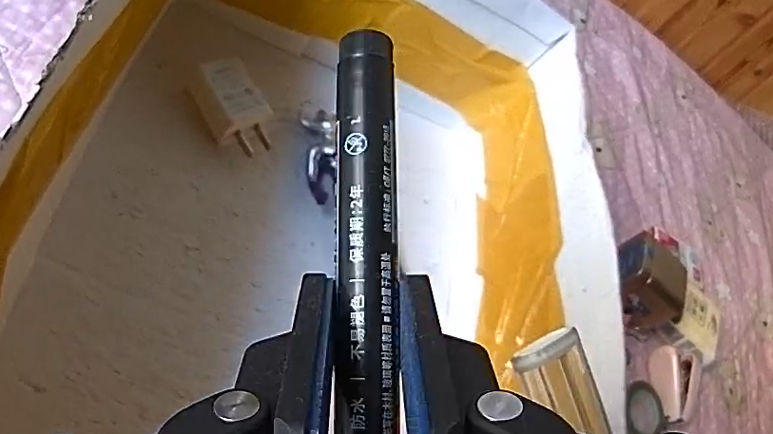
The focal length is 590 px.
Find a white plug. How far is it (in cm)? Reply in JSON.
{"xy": [233, 108], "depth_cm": 30.6}
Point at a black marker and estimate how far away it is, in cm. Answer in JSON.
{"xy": [365, 331], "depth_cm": 11.3}
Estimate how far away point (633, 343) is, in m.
0.386
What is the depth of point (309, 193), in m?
0.325
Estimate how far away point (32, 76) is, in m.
0.281
